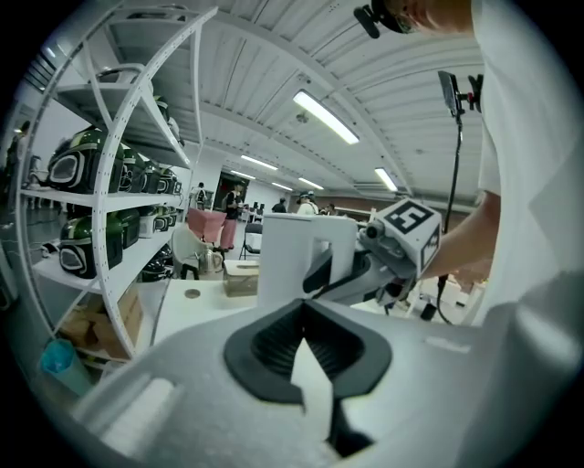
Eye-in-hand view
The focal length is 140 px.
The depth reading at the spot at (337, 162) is 361 centimetres.
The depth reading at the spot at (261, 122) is 249 centimetres.
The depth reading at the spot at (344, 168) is 391 centimetres.
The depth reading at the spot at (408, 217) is 15 centimetres.
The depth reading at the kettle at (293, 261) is 19 centimetres.
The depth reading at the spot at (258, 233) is 245 centimetres.
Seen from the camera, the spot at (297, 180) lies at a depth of 504 centimetres.
